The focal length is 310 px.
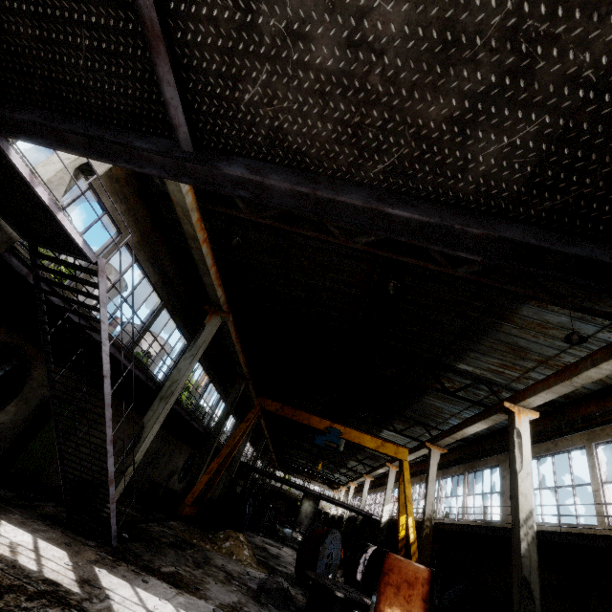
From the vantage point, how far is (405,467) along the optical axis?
55.2 feet

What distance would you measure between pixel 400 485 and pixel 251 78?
1971 centimetres

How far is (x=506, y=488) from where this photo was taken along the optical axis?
1519 cm

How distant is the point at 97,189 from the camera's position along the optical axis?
915 cm

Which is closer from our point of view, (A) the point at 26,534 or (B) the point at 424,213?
(B) the point at 424,213

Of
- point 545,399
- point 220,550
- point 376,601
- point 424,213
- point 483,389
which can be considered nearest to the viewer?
point 424,213

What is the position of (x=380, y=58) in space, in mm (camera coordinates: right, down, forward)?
(376, -1254, 1552)

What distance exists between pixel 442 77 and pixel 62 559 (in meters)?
8.78

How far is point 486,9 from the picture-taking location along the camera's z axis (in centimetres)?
130

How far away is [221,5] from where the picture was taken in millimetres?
1593

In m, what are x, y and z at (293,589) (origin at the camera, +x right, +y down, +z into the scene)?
(-0.44, 9.66, 10.42)

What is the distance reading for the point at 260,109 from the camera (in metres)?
1.95

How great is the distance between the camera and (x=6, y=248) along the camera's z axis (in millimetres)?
4672

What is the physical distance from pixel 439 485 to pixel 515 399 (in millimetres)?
14990

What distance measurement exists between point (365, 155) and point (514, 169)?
33.8 inches

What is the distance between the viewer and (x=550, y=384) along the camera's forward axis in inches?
386

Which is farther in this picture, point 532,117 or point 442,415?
point 442,415

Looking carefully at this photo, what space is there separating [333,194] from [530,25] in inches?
46.2

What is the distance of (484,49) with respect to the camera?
1.40m

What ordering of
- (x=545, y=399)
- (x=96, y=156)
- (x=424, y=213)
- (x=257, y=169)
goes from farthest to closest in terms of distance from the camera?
(x=545, y=399) > (x=96, y=156) > (x=257, y=169) > (x=424, y=213)

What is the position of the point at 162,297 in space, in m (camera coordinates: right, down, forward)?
(-6.47, -0.37, 13.75)

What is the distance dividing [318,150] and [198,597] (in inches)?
347

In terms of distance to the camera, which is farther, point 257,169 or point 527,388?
point 527,388
